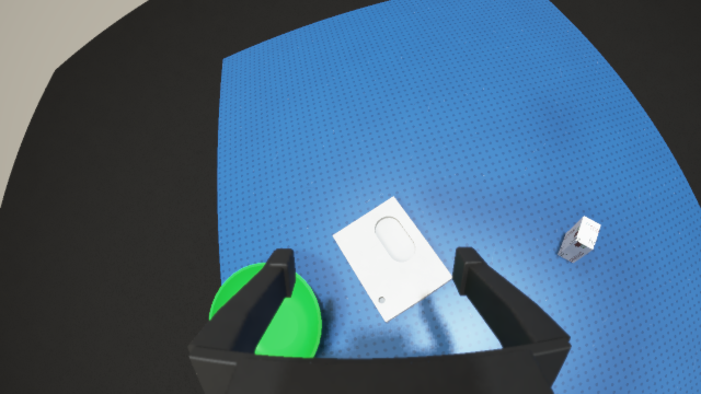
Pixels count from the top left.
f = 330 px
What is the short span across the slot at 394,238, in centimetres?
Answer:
3.1 centimeters
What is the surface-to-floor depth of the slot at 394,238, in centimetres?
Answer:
0.6 centimeters
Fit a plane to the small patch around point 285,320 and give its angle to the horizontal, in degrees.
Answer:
0°
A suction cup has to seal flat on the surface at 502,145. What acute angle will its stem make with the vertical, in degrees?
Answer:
0°
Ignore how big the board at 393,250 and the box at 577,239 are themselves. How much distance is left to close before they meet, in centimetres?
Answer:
12.8 centimeters
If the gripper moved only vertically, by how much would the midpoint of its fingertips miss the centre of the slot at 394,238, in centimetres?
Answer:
7.5 centimeters
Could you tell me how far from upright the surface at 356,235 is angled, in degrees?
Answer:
90°
